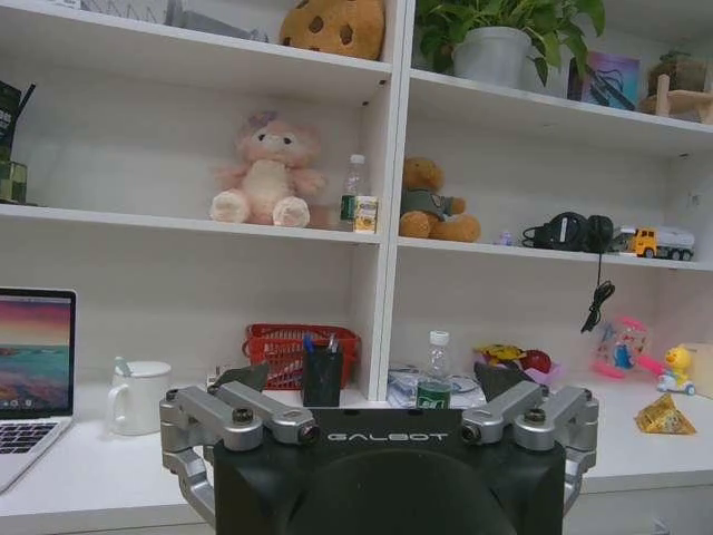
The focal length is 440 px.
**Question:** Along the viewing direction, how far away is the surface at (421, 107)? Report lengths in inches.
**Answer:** 41.7

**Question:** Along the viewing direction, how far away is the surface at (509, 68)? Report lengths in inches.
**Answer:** 37.9

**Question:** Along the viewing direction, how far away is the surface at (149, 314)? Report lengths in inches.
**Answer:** 40.0

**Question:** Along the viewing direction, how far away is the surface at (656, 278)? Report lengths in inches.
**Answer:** 53.5

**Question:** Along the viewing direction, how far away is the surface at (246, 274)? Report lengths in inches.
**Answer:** 41.9

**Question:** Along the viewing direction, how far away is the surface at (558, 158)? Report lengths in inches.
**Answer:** 49.5

